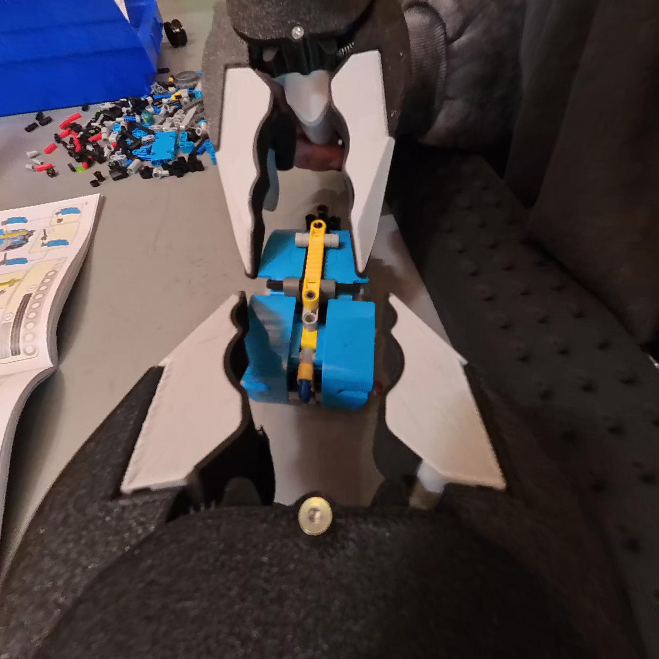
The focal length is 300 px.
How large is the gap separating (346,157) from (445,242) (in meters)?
0.111

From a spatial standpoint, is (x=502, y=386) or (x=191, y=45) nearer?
(x=502, y=386)

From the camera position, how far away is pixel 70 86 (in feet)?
1.176

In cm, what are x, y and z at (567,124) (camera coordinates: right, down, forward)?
(13.8, -11.9, 17.6)

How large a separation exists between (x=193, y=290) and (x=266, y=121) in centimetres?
13.1

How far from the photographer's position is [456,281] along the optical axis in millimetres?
205

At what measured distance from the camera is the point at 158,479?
0.198ft

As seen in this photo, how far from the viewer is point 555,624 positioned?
1.67 inches

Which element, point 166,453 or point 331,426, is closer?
point 166,453

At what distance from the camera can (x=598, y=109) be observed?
0.529 feet

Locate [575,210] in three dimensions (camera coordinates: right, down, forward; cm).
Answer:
(14.8, -7.2, 18.4)

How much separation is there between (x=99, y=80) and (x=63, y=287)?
0.334 m

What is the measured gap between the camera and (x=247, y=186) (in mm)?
146

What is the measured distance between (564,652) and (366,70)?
18.9cm

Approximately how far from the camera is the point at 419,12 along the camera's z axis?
213 mm

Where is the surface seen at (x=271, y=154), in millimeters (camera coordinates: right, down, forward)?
(-35, -105, 175)

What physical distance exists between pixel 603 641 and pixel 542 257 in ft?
0.723

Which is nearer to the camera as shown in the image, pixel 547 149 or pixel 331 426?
pixel 331 426

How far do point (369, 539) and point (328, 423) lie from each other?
12.7cm

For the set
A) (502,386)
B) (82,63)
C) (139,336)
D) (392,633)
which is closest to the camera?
(392,633)

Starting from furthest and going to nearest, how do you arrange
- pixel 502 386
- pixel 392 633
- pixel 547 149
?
1. pixel 547 149
2. pixel 502 386
3. pixel 392 633

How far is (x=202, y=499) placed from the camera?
0.064m

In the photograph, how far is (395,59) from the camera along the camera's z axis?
13.6 cm
